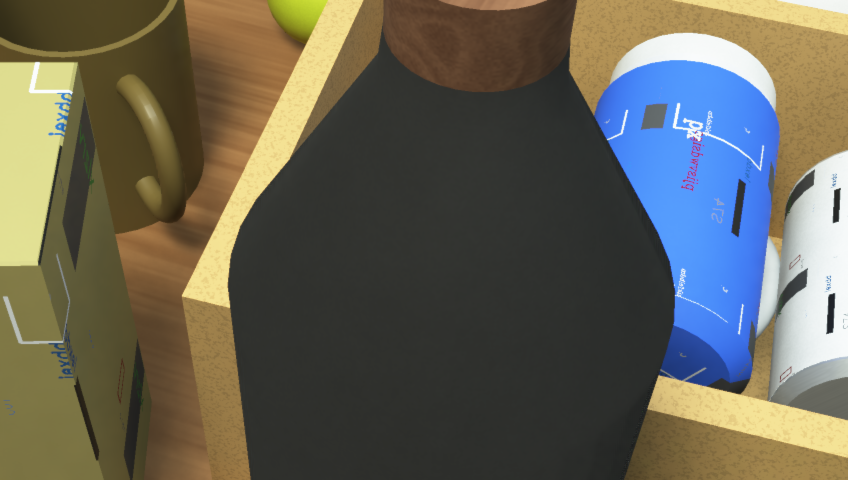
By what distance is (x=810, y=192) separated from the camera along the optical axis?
0.468m

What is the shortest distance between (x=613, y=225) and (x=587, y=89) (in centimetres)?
31.7

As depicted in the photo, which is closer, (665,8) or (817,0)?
(665,8)

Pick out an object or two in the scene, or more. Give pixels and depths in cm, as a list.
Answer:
- mug (123,93): 48.7 cm

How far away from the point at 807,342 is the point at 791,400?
0.78 inches

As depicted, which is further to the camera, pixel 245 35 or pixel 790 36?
pixel 245 35

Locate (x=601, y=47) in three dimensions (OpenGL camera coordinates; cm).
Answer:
(7.2, 7.8, -51.2)

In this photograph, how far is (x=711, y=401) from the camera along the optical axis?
36.8 cm

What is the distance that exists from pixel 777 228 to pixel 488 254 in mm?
384

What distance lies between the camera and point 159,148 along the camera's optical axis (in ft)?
1.586

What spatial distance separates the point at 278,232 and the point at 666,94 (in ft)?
0.763

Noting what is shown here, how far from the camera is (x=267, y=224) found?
0.235 m

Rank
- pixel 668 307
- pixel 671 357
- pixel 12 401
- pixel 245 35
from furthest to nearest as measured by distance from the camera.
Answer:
pixel 245 35, pixel 671 357, pixel 12 401, pixel 668 307

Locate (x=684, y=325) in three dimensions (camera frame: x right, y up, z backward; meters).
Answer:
(0.077, -0.025, -0.373)

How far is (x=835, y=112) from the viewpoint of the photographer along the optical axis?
0.506 meters

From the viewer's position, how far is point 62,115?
13.69 inches

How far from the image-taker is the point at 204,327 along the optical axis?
393 mm

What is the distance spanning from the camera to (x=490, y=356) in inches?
8.41
